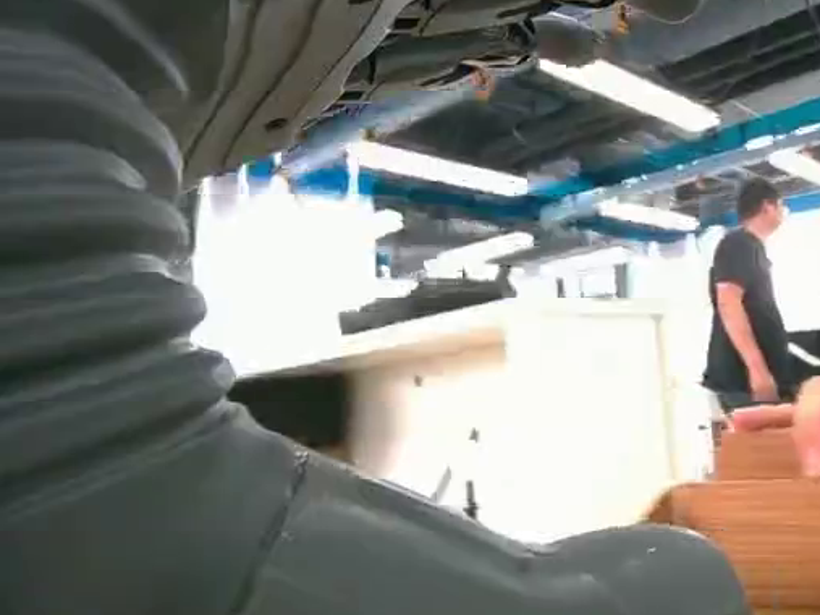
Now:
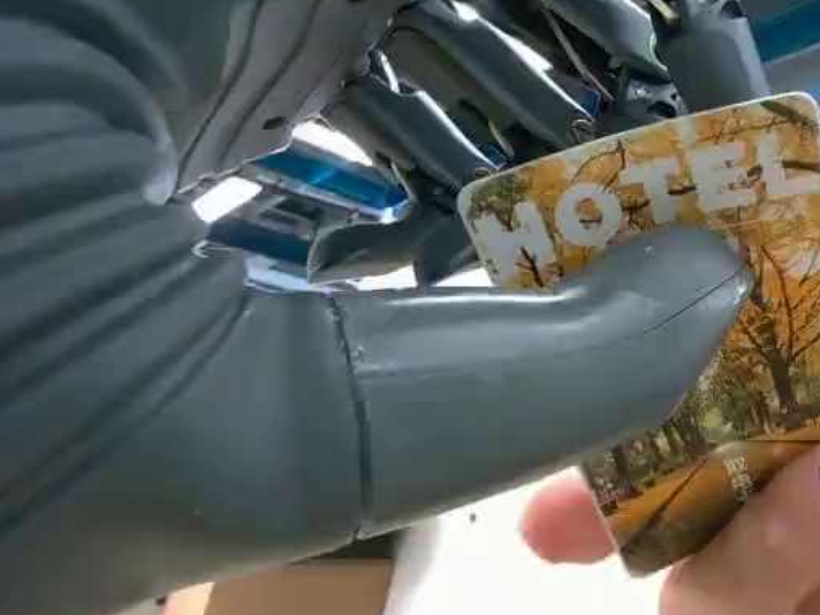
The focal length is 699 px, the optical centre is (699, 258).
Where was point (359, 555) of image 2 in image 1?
hidden
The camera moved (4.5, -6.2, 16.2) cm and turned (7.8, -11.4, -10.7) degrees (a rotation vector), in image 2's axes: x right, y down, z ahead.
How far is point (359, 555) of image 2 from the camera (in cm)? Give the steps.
Match in image 1: hidden, so can't triangulate
Depth ~ 88.6 cm
